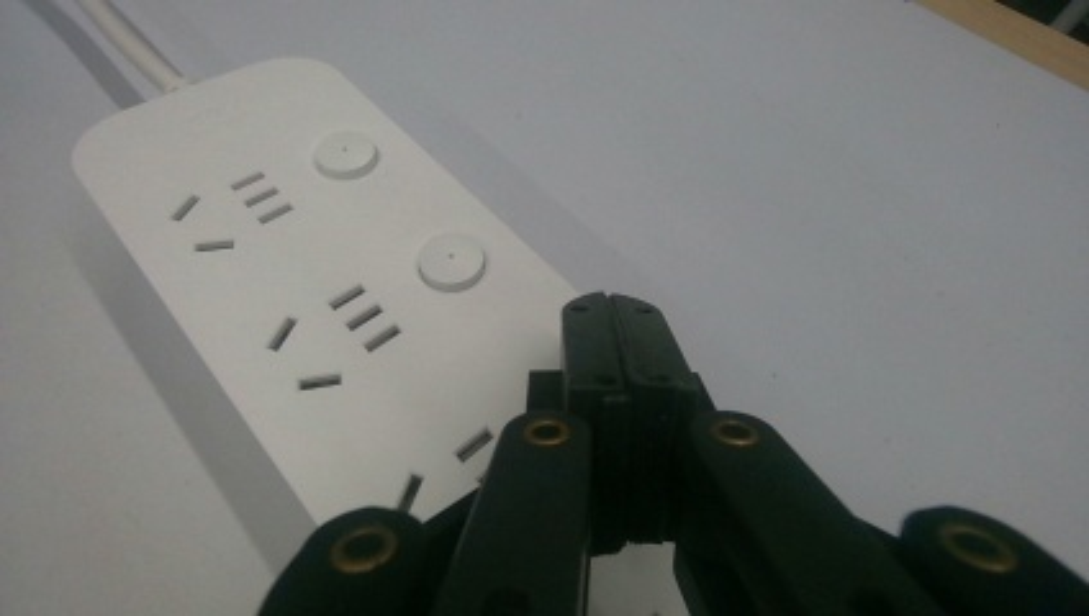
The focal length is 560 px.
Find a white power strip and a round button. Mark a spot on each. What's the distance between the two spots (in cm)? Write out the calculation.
White power strip: pixel (342, 322), depth ≈ 11.2 cm
Round button: pixel (450, 255), depth ≈ 12.3 cm
Gap across the image ≈ 2.5 cm
Depth gap = 12.3 - 11.2 = 1.1 cm
Straight-line distance = √(gap across the image² + depth gap²) = √(2.5² + 1.1²) = 2.7 cm
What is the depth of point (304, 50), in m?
0.207
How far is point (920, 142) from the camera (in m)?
0.215
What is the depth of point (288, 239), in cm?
12.2
